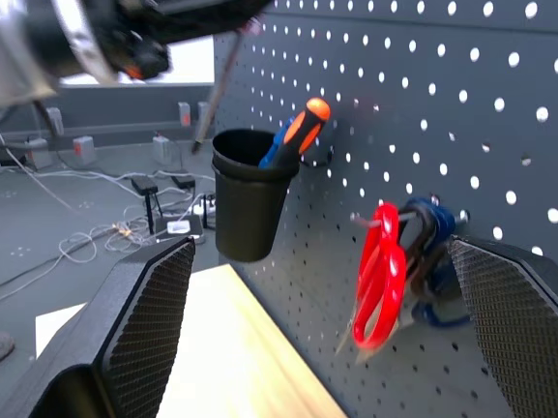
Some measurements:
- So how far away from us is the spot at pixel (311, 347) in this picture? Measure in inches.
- Roughly 18.2 in.
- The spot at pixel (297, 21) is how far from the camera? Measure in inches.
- Roughly 13.9 in.
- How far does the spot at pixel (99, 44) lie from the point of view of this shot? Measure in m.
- Roughly 0.224 m.
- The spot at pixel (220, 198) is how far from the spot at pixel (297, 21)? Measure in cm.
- Roughly 17.8 cm.
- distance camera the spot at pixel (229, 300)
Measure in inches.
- Roughly 23.1 in.
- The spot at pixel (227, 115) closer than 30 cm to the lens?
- No.
